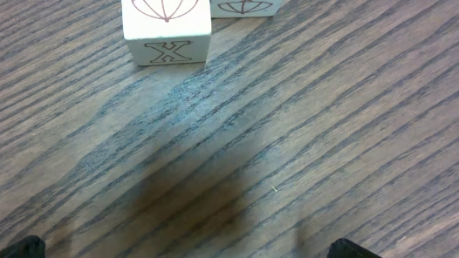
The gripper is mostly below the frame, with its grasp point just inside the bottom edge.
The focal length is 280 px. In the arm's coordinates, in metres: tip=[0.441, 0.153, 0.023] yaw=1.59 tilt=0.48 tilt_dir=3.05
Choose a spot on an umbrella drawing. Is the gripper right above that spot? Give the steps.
Umbrella drawing: pixel (164, 7)
Where the gripper would land: (190, 232)
Error right in the image ≈ -0.010 m
Error up in the image ≈ 0.081 m
Image right, in the arm's axes = (cos(yaw), sin(yaw)) = (cos(1.59), sin(1.59)) = (-0.019, 1.000)
Image up, in the arm's axes = (-sin(yaw), cos(yaw)) = (-1.000, -0.019)
Move = error right × image right + error up × image up = -0.010 × (-0.019, 1.000) + 0.081 × (-1.000, -0.019) = (-0.081, -0.012) m
Goal = tip + move = (0.441, 0.153) + (-0.081, -0.012) = (0.360, 0.141) m
Length of the move = √((-0.081)² + (-0.012)²) = 0.082 m
Lined up (within 0.02 m)? 0.082 ≥ 0.02, so no
